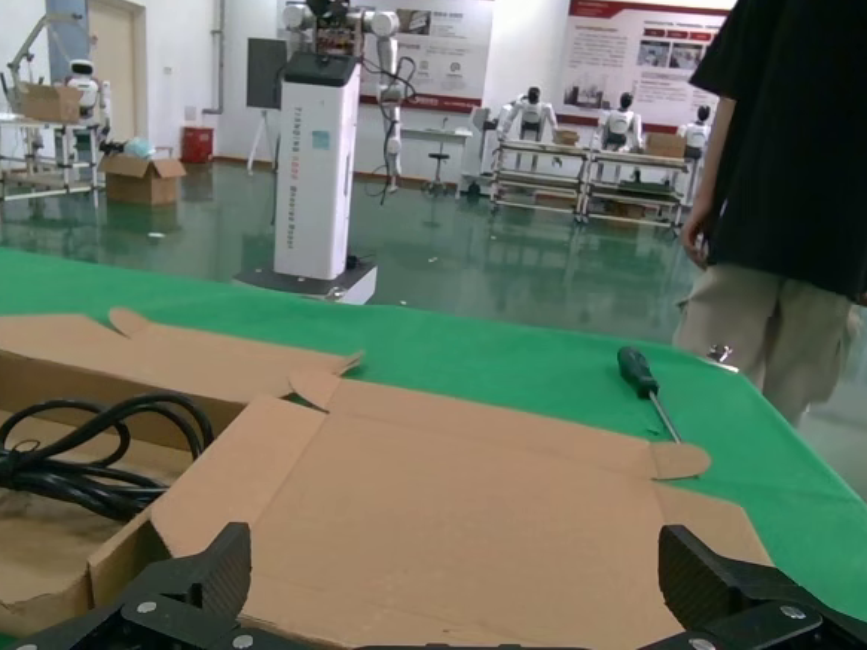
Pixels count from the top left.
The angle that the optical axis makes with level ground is 20 deg.
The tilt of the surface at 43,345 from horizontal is 14 deg.
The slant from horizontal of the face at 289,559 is 3 deg.
